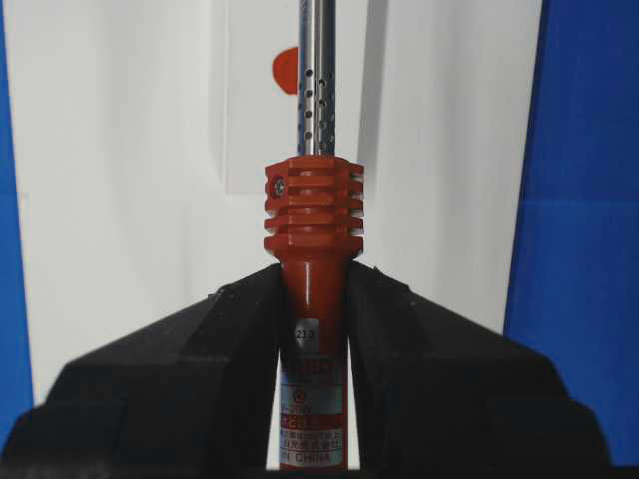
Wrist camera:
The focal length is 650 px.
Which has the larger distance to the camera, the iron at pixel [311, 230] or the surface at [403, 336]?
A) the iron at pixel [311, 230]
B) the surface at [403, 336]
A
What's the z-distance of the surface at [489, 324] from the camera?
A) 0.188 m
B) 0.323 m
B
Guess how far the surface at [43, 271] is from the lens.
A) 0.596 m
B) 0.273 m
B
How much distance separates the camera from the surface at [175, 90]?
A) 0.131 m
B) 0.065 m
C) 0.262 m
C
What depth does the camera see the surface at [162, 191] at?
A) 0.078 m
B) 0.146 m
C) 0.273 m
C
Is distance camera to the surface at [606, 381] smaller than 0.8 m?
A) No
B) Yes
B
